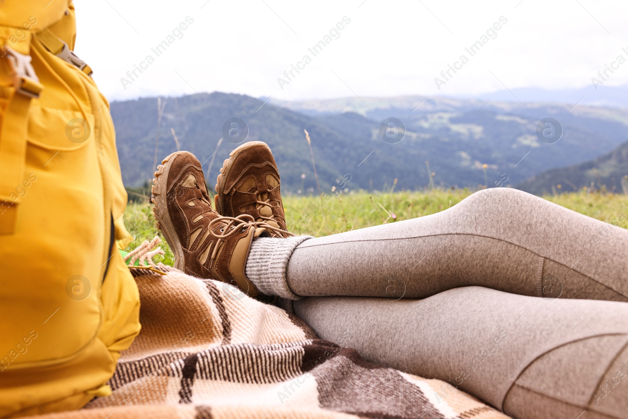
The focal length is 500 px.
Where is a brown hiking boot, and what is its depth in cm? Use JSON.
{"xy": [201, 224], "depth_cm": 84.0}
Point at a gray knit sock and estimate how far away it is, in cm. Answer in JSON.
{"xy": [272, 264], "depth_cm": 72.5}
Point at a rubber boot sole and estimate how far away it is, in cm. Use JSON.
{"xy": [163, 210], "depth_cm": 87.5}
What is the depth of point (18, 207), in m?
0.400
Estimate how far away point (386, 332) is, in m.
0.614
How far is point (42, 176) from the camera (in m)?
0.414
